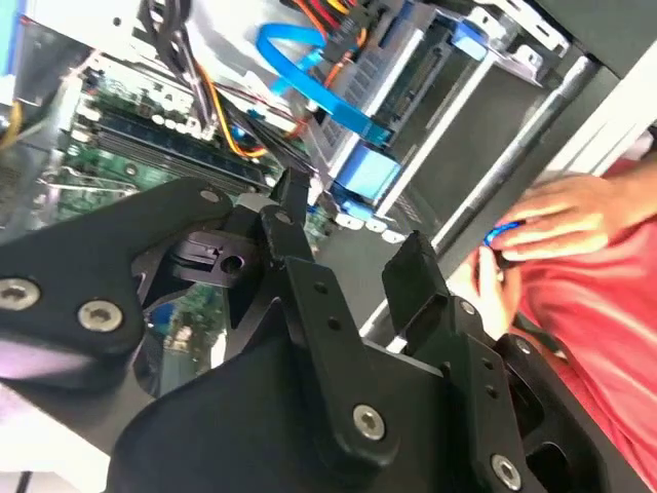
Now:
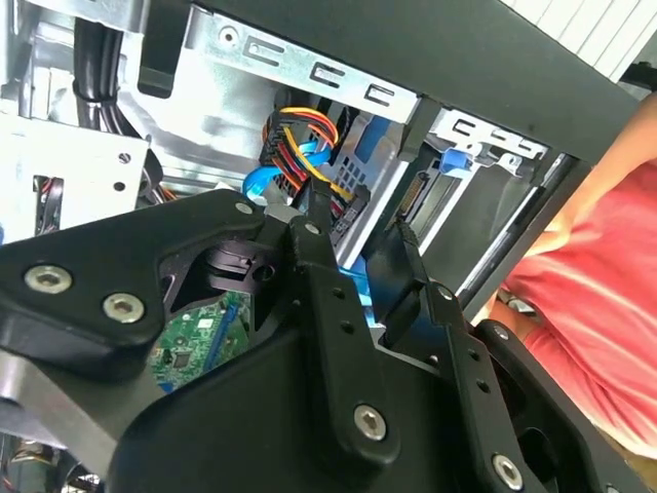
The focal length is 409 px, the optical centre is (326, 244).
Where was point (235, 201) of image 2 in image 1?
on the gripper
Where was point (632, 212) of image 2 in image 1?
out of view
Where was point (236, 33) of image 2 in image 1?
out of view
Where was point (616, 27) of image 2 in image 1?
out of view
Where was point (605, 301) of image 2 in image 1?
[639, 341]
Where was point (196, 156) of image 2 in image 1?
[235, 64]
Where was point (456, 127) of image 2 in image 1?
out of view
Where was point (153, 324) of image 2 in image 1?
on the gripper
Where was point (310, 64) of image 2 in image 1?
out of view
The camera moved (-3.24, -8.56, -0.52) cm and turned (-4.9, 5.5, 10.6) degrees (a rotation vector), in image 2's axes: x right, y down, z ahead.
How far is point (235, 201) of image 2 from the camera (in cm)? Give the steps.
Same point in image 1: it moves with the camera, so can't triangulate
Estimated depth ≈ 10.9 cm
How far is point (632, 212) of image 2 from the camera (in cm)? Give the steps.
Same point in image 1: out of view, so can't triangulate
Estimated depth ≈ 63.4 cm
